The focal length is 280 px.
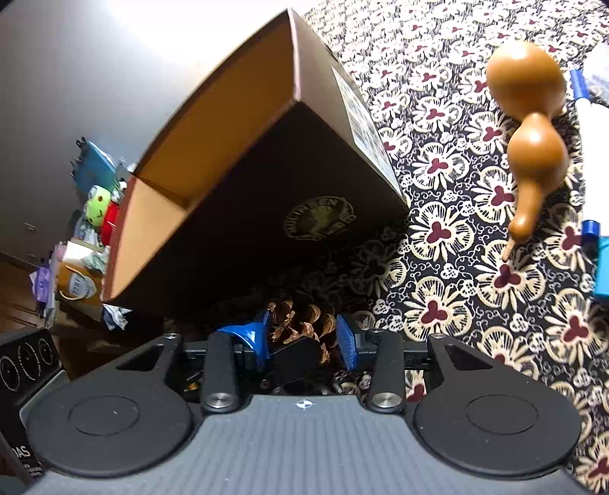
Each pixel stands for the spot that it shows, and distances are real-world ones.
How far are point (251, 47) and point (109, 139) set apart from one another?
0.739m

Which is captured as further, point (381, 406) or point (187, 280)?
point (187, 280)

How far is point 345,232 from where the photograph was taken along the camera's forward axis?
185 millimetres

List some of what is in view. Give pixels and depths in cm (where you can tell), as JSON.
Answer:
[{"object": "wooden gourd", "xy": [529, 130], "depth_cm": 10.6}, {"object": "dark brown box", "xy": [267, 183], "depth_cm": 13.4}, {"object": "blue cap", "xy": [590, 228]}, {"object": "flowered tabletop", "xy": [457, 305], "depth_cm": 14.3}, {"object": "pine cone", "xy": [301, 328]}]

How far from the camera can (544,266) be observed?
0.114 metres

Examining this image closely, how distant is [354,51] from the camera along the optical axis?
28.0 cm

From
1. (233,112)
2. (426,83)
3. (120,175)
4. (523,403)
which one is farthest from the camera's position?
(120,175)

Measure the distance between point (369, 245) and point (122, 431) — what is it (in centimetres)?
17.9

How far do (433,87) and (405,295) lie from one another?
0.174 metres

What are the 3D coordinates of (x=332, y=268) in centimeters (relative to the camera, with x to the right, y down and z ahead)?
(1.9, 1.4, 20.7)

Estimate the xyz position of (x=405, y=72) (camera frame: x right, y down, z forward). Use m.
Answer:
(0.094, -0.167, 0.219)

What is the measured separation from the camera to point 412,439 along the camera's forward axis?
0.144 ft

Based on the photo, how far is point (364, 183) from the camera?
0.482 ft

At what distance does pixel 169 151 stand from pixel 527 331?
0.408 m

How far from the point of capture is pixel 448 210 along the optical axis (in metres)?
0.162

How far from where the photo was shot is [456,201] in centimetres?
15.9

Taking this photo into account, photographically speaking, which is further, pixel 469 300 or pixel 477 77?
pixel 477 77

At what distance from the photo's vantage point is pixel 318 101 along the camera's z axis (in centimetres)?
11.5
